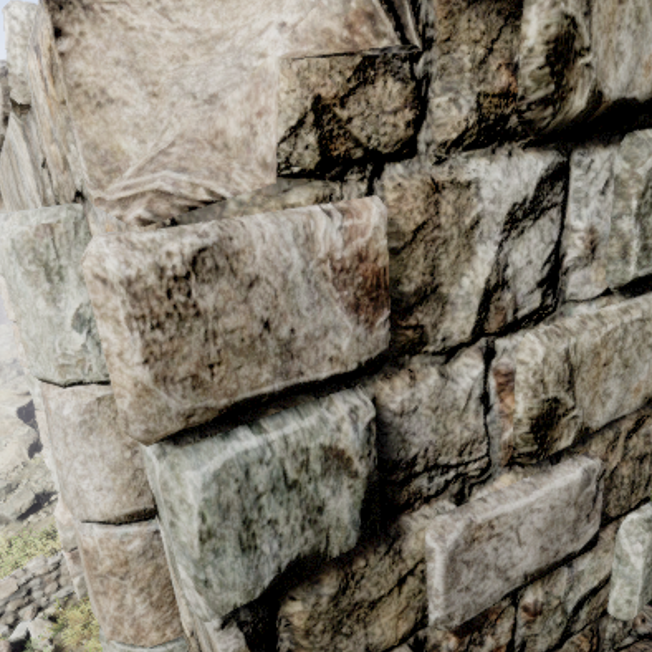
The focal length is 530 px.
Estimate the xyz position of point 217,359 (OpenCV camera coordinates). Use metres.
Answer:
(-0.30, 0.10, 1.40)

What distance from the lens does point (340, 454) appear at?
5.48 ft

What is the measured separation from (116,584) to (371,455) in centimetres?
130

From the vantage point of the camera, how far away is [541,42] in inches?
74.0

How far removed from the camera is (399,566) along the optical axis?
6.68 ft

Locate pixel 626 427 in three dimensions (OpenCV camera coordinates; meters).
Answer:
(1.44, 0.51, 2.75)

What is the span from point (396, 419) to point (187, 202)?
1.03m

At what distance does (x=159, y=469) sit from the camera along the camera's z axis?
1.43 metres

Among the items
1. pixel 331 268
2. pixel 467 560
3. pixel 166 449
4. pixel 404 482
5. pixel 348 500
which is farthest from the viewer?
pixel 467 560

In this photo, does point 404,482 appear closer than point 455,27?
No

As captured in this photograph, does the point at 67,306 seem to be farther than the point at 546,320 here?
No

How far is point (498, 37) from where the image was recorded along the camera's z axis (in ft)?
6.07

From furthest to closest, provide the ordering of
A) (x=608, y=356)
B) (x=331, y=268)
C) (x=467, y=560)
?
(x=608, y=356), (x=467, y=560), (x=331, y=268)

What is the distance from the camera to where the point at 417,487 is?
2.01 meters

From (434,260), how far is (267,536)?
41.5 inches

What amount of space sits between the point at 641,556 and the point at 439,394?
181 centimetres

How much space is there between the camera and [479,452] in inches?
85.5

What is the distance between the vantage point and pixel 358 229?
1613mm

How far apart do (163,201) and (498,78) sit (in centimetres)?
119

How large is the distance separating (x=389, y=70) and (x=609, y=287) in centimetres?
141

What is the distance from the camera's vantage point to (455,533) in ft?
6.83

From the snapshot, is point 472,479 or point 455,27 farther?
point 472,479

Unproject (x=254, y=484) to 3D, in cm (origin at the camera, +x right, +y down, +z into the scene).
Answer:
(-21, 46, 149)
